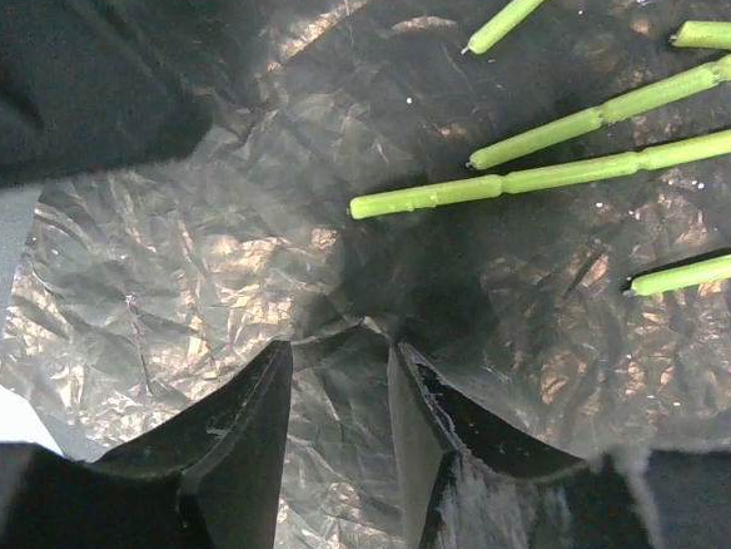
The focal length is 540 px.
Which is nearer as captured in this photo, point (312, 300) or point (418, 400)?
point (418, 400)

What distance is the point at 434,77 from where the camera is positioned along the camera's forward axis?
13.9 centimetres

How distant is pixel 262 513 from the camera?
9.7 cm

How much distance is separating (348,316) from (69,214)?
92 millimetres

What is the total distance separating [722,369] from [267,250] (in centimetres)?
12.3

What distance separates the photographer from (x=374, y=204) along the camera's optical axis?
143 millimetres

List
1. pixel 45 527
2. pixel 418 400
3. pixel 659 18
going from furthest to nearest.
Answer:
pixel 659 18
pixel 418 400
pixel 45 527

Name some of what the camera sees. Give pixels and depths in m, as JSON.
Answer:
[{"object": "crinkled matte black paper sheet", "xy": [182, 258], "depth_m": 0.160}]

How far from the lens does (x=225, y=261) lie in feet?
0.518

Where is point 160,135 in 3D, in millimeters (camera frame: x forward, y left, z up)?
(107, 41, 28)

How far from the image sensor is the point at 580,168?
0.134m

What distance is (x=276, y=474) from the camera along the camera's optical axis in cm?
11.4

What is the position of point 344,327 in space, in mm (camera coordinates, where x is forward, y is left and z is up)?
(155, 6, -15)

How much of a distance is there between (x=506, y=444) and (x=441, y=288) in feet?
0.235

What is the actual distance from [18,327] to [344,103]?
13.1 cm

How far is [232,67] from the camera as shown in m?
0.148

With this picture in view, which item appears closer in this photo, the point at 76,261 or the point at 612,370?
the point at 612,370

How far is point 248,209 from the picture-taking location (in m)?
0.154
